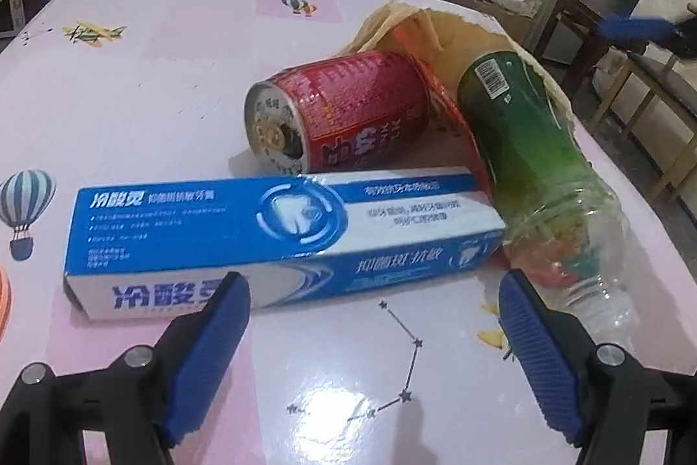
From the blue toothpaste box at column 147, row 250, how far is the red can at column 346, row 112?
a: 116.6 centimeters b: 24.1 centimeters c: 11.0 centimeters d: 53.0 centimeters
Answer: c: 11.0 centimeters
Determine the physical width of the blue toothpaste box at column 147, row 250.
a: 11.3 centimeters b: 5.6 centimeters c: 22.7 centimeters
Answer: b: 5.6 centimeters
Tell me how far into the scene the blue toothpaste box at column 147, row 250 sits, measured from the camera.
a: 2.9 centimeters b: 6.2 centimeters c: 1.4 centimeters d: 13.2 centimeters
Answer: d: 13.2 centimeters
